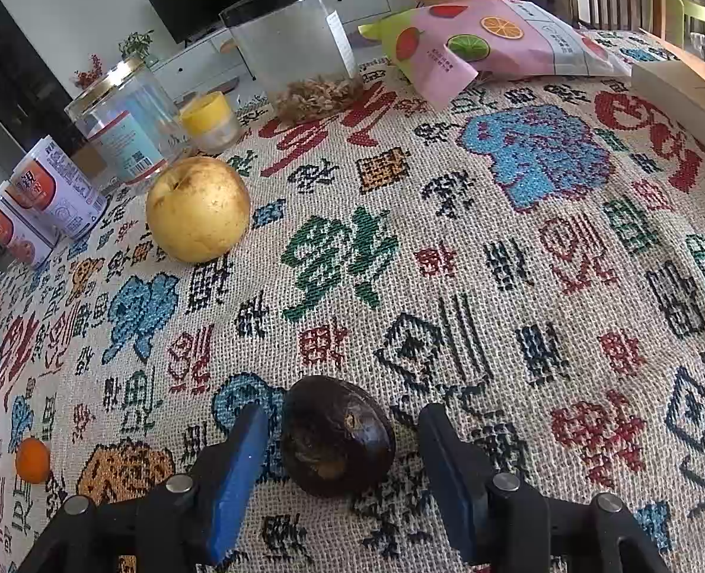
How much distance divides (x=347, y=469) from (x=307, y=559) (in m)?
0.041

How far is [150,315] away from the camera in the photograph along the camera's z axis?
0.654ft

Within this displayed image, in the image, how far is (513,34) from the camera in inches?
7.85

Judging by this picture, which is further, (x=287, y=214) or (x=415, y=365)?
(x=287, y=214)

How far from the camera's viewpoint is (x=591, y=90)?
20.3cm

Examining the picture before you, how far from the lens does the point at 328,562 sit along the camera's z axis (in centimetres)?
9.8

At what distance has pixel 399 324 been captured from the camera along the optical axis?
0.472 feet

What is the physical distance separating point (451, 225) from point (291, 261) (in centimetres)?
8.1

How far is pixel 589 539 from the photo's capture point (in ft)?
0.169

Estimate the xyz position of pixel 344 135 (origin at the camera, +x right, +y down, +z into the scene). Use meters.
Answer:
(-0.005, -0.107, 0.243)

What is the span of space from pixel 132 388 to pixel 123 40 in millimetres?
2908

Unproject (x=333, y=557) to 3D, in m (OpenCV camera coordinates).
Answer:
(-0.006, 0.091, 0.099)

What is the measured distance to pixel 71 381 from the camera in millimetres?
192

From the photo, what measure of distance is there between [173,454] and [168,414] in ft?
0.068

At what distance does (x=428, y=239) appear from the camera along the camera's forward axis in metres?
0.165

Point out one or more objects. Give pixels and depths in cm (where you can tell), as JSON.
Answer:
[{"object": "dark brown passion fruit", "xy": [335, 435], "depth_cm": 10.1}, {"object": "clear container", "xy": [296, 50]}, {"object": "small yellow-lidded jar", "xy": [210, 122], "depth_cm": 27.4}, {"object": "pink snack bag", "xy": [488, 45], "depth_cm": 19.8}, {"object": "yellow pear", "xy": [197, 209], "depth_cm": 17.7}]

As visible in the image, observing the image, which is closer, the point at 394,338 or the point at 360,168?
the point at 394,338

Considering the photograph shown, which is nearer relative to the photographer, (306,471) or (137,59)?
(306,471)
